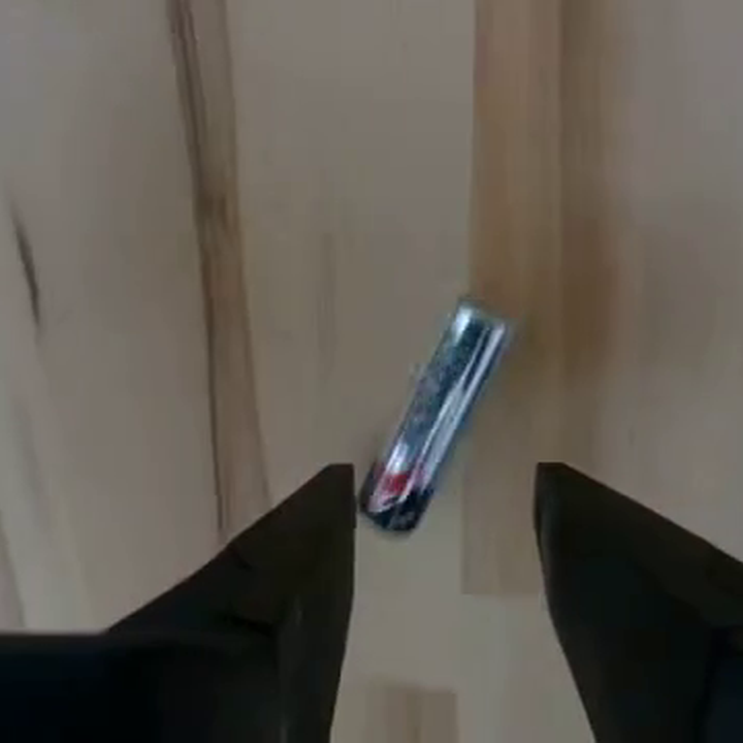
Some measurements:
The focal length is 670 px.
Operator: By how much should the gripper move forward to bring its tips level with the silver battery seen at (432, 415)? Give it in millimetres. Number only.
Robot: 26
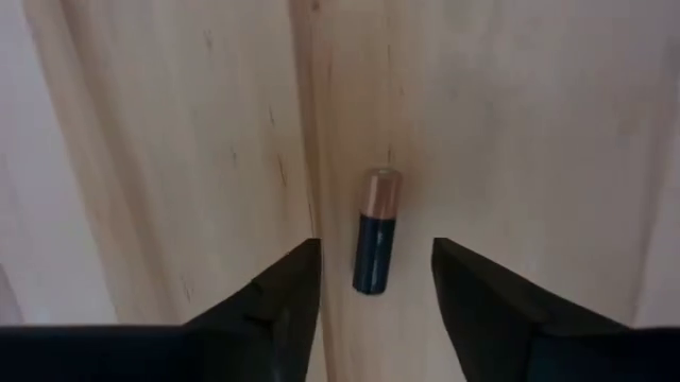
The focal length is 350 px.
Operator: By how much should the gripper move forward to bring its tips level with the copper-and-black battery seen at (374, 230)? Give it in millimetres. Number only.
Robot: 20
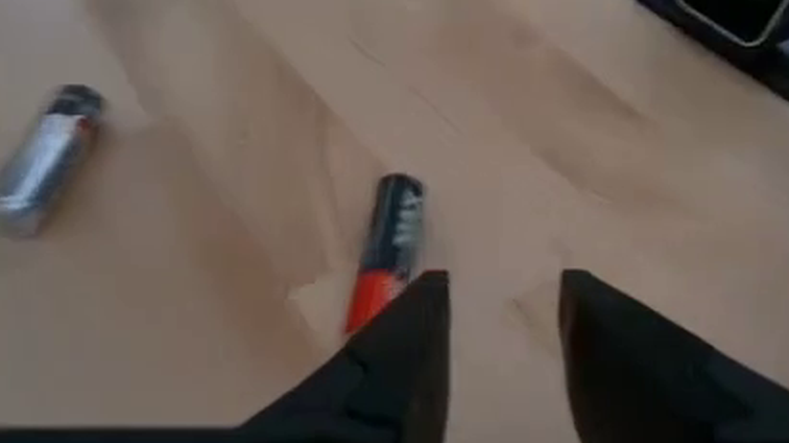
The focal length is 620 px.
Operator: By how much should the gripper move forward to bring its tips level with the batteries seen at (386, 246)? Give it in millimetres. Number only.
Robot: 50
